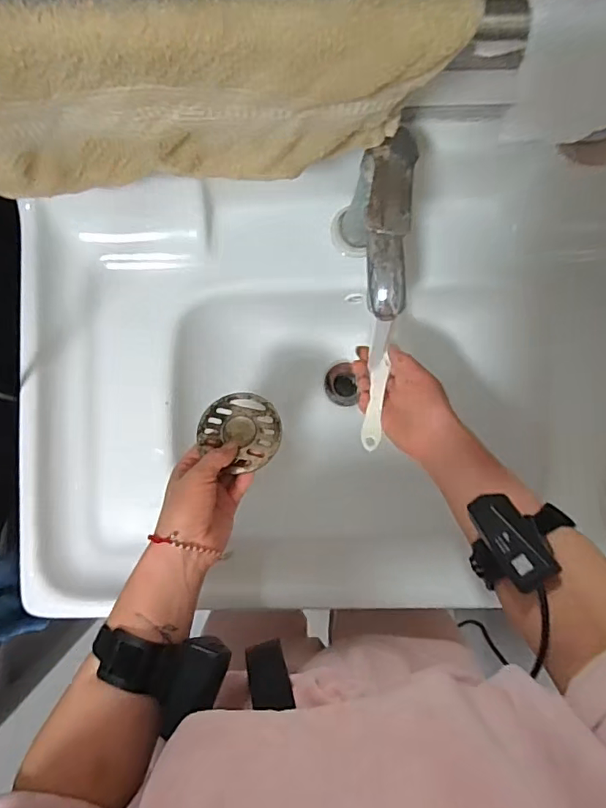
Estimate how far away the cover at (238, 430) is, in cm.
48.8
